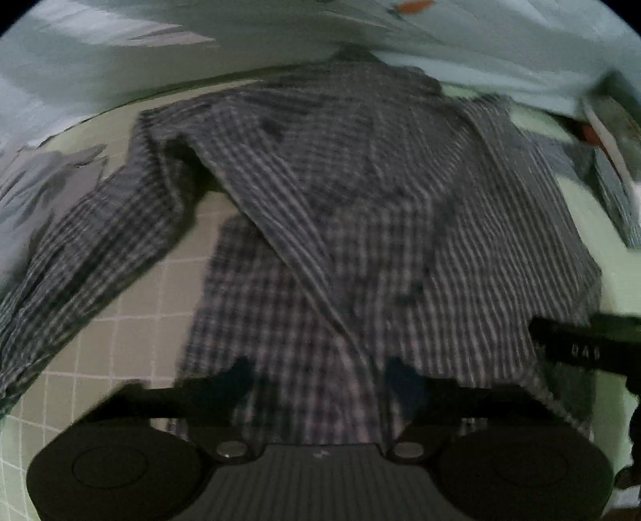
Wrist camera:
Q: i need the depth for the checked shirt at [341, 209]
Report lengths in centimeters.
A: Approximately 22.8 centimeters.
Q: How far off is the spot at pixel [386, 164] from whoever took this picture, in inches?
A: Approximately 10.3 inches.
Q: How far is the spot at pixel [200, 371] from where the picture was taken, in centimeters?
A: Approximately 17.2 centimeters.
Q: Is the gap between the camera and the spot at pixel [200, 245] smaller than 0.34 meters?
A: Yep.
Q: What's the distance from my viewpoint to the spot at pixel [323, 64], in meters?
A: Approximately 0.371 meters.
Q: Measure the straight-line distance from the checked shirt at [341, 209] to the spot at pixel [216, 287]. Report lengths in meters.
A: Approximately 0.111 meters.
